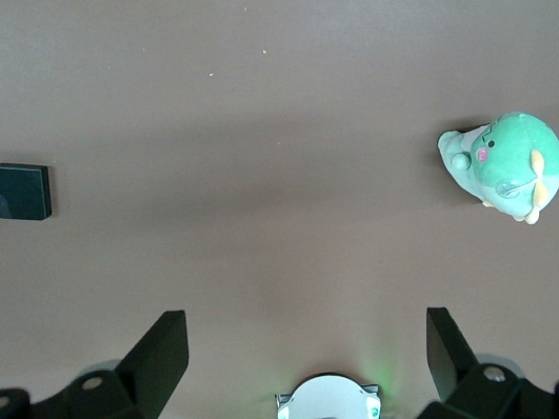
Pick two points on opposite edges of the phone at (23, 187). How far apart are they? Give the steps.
Real size ≈ 8.5 cm
Edges: (23, 164), (23, 219)
Size in pixels = 219 - 164 = 55 px
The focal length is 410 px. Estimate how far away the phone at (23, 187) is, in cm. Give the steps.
Depth = focal length * real size / size in pixels = 410 * 8.5 / 55 = 63.4 cm
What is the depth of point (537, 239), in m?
0.68
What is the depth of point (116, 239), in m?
0.65
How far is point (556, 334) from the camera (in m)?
0.73
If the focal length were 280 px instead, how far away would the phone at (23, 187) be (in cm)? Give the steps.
Depth = focal length * real size / size in pixels = 280 * 8.5 / 55 = 43.3 cm
